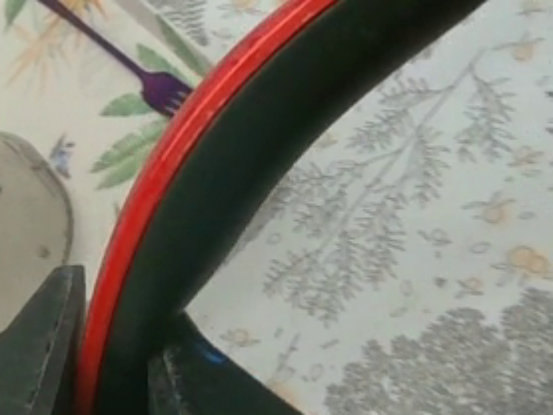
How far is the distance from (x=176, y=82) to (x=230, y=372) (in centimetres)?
39.7

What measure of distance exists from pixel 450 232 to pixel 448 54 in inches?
3.92

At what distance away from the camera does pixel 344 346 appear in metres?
0.398

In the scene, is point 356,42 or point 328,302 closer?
point 356,42

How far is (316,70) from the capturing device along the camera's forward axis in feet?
0.343

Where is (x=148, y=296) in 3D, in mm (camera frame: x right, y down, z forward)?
(-17, 12, 104)

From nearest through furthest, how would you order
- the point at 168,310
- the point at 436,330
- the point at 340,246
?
the point at 168,310 < the point at 436,330 < the point at 340,246

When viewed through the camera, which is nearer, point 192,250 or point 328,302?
point 192,250

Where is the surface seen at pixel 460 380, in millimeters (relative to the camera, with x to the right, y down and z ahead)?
(81, 78, 379)

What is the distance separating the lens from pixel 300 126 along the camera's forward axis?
106mm

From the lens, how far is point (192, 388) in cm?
8.9

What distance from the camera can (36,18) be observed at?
53.7 cm

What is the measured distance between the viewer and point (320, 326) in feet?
1.329

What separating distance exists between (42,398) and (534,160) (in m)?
0.356

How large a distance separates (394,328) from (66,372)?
0.311 metres

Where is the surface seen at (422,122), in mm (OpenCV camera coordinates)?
(74, -44, 429)

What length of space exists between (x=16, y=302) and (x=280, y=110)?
385 millimetres

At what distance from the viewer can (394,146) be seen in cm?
42.9

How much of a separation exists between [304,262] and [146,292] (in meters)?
0.317

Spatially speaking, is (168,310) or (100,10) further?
(100,10)

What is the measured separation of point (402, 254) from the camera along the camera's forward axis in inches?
16.01

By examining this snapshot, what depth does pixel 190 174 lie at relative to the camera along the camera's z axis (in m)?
0.102

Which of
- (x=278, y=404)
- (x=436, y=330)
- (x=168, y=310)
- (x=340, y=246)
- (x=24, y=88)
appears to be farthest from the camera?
(x=24, y=88)
